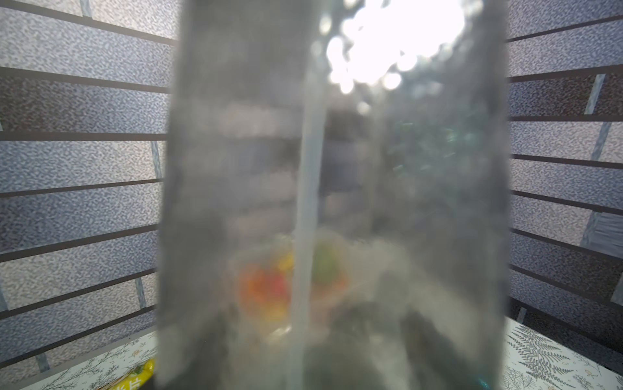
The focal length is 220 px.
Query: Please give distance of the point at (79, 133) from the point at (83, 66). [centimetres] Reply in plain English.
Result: Straight-line distance, the point at (79, 133) to the point at (83, 66): 10.4 cm.
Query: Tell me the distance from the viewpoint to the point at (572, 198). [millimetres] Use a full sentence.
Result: In this image, the depth of the point at (572, 198) is roughly 487 mm.
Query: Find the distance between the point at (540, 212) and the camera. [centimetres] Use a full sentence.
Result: The distance from the camera to the point at (540, 212) is 53.0 cm.
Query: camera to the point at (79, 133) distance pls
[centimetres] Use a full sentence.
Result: Along the camera's viewing axis, the point at (79, 133) is 37.4 cm out.
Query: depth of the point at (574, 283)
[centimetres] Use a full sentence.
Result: The camera is separated from the point at (574, 283) by 50.2 cm.
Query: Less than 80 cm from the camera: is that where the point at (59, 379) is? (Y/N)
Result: Y
